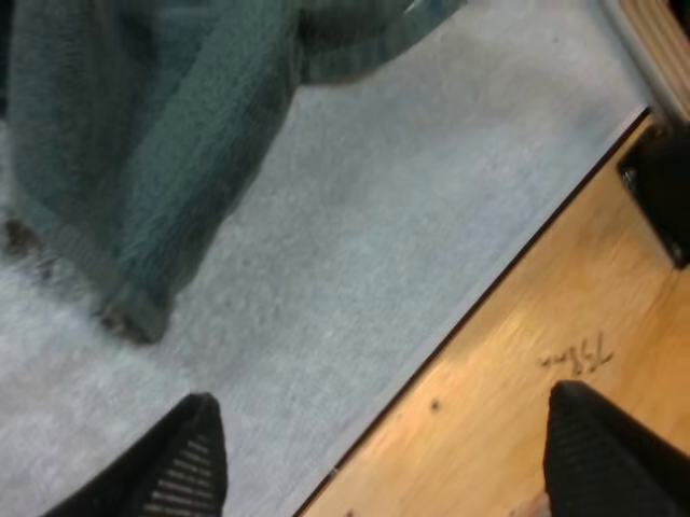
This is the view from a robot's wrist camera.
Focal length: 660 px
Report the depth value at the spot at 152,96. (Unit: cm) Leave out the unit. 26.4
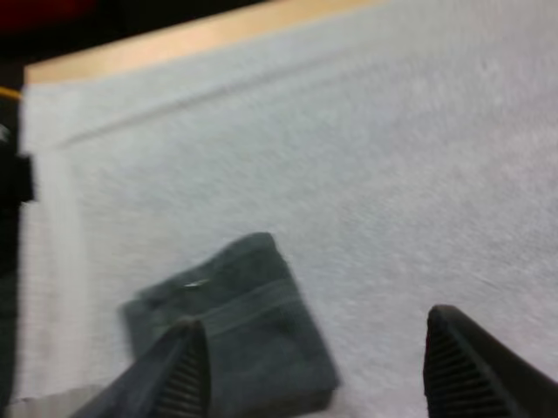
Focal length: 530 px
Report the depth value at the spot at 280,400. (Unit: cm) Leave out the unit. 39.5
